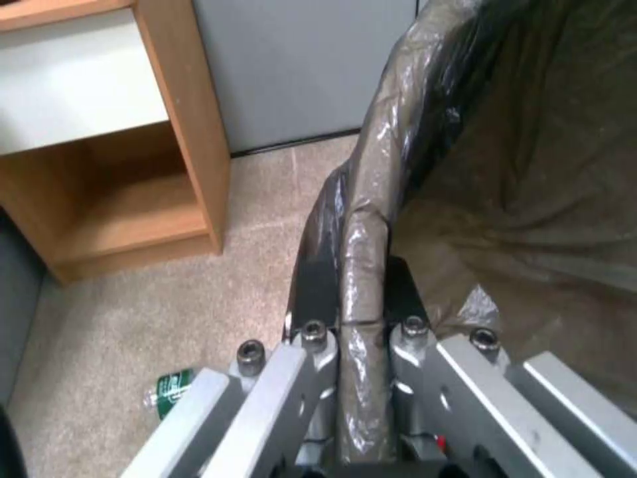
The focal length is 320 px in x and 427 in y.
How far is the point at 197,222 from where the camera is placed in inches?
31.08

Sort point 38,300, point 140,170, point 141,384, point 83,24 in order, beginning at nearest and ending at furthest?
point 83,24, point 141,384, point 38,300, point 140,170

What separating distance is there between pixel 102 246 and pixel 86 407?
28.6 centimetres

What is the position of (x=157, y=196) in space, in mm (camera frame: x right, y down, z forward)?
(-426, -93, 862)

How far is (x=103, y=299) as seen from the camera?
76.9 centimetres

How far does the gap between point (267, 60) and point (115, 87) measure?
17.43 inches

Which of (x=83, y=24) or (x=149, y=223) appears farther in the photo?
(x=149, y=223)

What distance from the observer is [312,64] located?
89.7 cm

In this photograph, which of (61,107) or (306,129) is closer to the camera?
(61,107)

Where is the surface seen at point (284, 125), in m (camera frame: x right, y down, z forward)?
(-0.101, -0.271, 1.003)

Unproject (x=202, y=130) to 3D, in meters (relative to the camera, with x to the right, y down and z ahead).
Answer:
(-0.275, -0.202, 0.774)

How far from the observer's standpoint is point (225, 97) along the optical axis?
3.073 feet

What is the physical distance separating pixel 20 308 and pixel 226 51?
668 mm

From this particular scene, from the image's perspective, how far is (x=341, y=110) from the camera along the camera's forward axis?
0.991 meters

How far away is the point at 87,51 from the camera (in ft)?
1.603

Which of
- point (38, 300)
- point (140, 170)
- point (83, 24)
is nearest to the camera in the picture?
point (83, 24)

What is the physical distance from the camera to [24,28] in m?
0.459

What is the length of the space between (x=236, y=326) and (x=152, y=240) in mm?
276

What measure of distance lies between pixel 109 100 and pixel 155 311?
14.13 inches

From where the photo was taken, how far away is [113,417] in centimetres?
61.1

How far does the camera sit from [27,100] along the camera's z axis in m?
0.521

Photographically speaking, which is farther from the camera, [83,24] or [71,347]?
[71,347]

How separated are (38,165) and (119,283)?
0.270 meters
